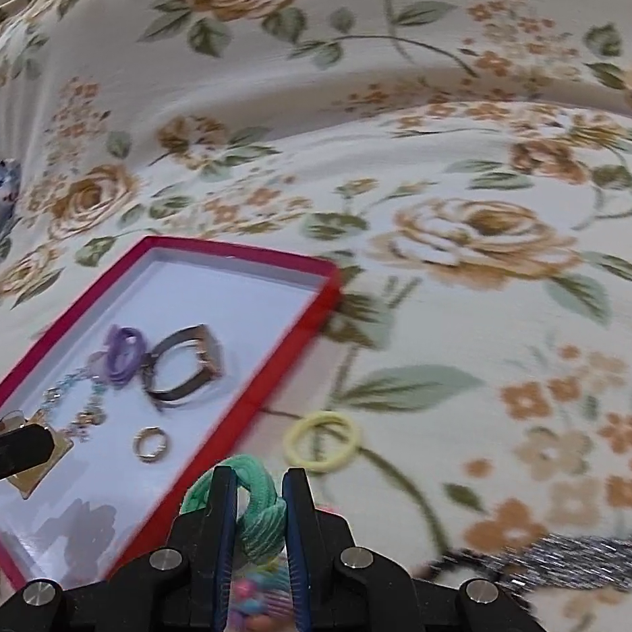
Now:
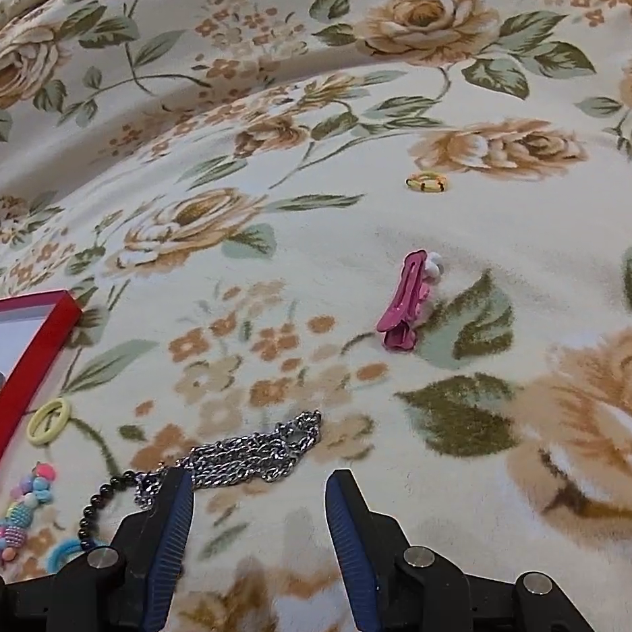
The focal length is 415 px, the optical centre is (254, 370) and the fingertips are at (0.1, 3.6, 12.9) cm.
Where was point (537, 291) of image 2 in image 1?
out of view
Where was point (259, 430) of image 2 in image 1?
[615, 535]
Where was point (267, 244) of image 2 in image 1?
[601, 306]
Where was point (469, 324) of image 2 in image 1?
out of view
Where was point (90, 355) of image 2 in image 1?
[375, 362]
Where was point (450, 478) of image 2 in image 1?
out of view
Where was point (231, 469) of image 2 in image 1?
[589, 572]
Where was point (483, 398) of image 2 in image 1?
out of view
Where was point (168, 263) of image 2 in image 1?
[476, 278]
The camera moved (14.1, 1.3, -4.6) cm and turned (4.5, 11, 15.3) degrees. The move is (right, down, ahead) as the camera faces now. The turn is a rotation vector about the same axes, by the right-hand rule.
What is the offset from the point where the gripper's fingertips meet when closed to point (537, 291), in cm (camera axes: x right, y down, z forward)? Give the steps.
Same point in image 1: out of view, so can't triangulate
Estimated depth ~ 16.3 cm
Right of the camera ~ 13.6 cm
Down from the camera ~ -3.8 cm
From the fingertips = (right, down, depth) - fingertips = (13.6, -3.8, 16.3) - (0.1, 3.6, 12.9) = (13.5, -7.4, 3.4) cm
Would closing now pinch that exact spot? no
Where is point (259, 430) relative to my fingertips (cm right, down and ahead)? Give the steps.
Same point in image 1: (615, 535)
Lens distortion: too large to triangulate
Estimated depth ~ 18.4 cm
Right of the camera = (x - centre x) * depth / focal length = (259 - 254) * 18.4 / 415 = 0.2 cm
Down from the camera = (y - centre y) * depth / focal length = (430 - 370) * 18.4 / 415 = 2.7 cm
From the fingertips = (right, down, depth) - fingertips = (0.2, 2.7, 18.4) - (0.1, 3.6, 12.9) = (0.1, -0.9, 5.5) cm
Would closing now pinch that exact spot? no
